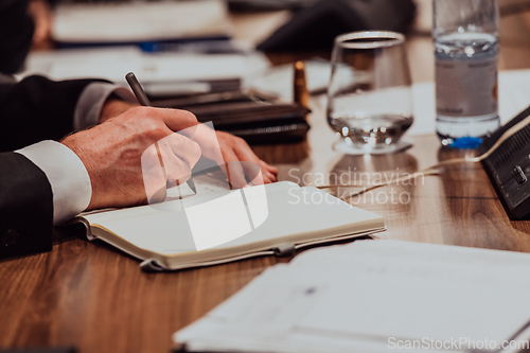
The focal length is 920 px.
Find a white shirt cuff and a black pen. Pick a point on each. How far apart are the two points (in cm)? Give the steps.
White shirt cuff: pixel (62, 177), depth: about 74.3 cm
Black pen: pixel (147, 104), depth: about 85.3 cm
Difference across the image: about 8.7 cm
Depth difference = 85.3 - 74.3 = 11.0 cm
Distance = sqrt(difference across the image^2 + depth difference^2) = sqrt(8.7^2 + 11.0^2) = 14.0 cm
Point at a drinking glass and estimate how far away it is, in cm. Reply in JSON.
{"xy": [370, 92], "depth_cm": 90.5}
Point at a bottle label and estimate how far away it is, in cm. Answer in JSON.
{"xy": [466, 87], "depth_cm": 88.1}
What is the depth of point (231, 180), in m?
0.81
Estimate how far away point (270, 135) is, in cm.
98.7
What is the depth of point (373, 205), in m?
0.78
